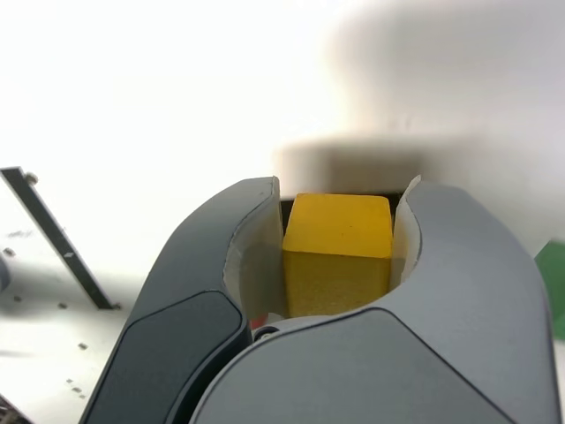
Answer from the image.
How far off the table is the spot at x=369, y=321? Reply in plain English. It's 5.5 inches up.
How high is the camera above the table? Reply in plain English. The camera is at 7.1 inches.
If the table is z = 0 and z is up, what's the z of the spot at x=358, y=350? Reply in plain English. It's 5.7 inches up.
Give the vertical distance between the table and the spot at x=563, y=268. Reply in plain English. Its height is 0.7 inches.
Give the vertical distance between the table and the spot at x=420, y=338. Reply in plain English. It's 5.6 inches up.
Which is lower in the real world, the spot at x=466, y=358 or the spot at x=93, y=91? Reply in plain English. It's the spot at x=93, y=91.
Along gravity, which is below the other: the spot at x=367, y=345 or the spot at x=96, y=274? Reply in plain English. The spot at x=96, y=274 is lower.
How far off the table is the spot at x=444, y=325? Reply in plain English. It's 5.4 inches up.
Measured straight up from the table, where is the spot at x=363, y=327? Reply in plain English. Its height is 5.5 inches.
